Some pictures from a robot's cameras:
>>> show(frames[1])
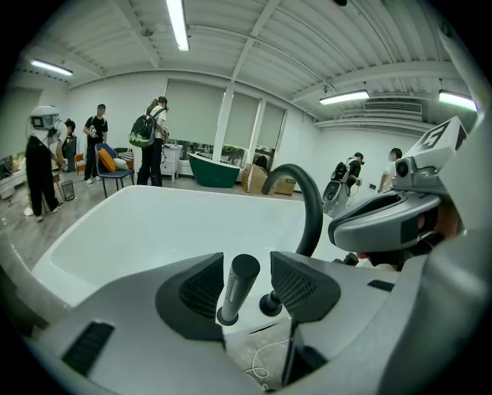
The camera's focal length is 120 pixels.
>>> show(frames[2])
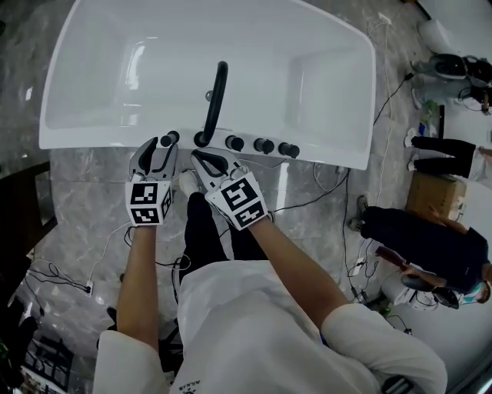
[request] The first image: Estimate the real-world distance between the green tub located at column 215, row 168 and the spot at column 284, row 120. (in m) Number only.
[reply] 2.58
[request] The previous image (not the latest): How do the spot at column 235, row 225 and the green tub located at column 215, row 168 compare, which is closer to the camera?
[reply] spot at column 235, row 225
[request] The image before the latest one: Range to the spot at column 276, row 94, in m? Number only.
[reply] 2.41
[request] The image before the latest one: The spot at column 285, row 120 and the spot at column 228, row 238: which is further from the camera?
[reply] spot at column 285, row 120
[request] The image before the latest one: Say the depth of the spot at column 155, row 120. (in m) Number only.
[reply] 1.19
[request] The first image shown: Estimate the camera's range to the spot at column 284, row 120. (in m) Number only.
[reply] 3.06
